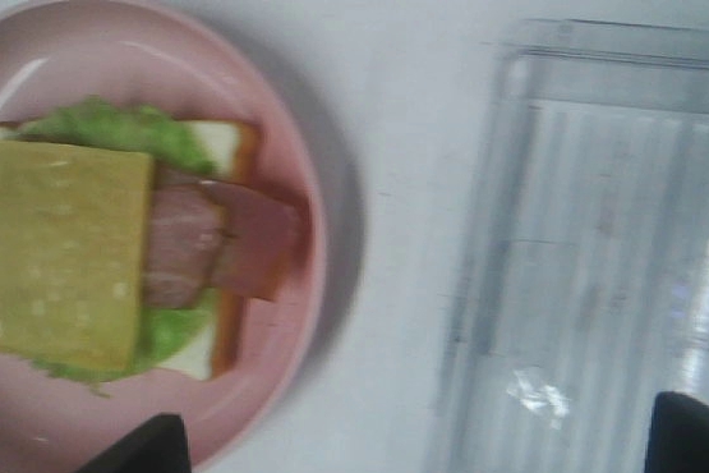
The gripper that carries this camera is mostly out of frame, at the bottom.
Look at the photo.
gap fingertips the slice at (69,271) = 20 cm
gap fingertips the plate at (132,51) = 24 cm
